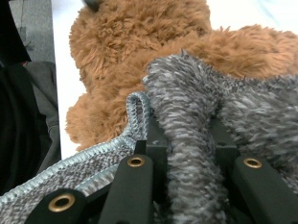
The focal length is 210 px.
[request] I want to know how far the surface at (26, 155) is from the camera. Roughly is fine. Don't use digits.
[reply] Thirty-one centimetres
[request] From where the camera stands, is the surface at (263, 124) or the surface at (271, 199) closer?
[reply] The surface at (271, 199)
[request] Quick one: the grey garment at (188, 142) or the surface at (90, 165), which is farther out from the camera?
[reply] The surface at (90, 165)
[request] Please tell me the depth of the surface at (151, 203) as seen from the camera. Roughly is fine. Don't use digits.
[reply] Five centimetres
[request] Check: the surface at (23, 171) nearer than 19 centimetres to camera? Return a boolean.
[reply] False
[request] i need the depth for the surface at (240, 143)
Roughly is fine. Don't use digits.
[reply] Nine centimetres
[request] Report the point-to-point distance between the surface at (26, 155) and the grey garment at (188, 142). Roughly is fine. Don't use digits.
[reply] Thirty centimetres
